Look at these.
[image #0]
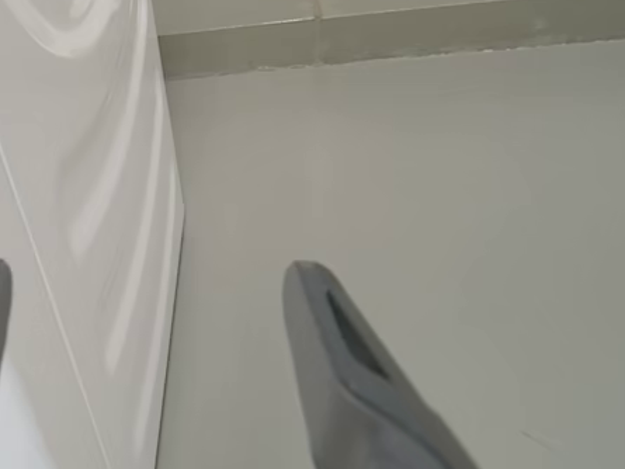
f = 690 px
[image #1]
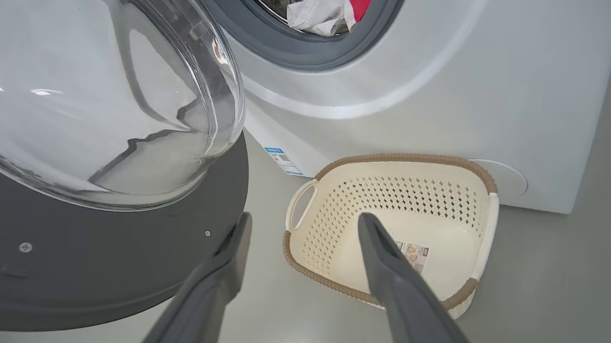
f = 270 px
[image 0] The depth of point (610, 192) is 33 inches.
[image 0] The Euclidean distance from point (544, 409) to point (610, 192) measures 12 inches.
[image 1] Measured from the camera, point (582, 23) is 9 inches away.
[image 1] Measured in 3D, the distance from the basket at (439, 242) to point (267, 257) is 16 inches.
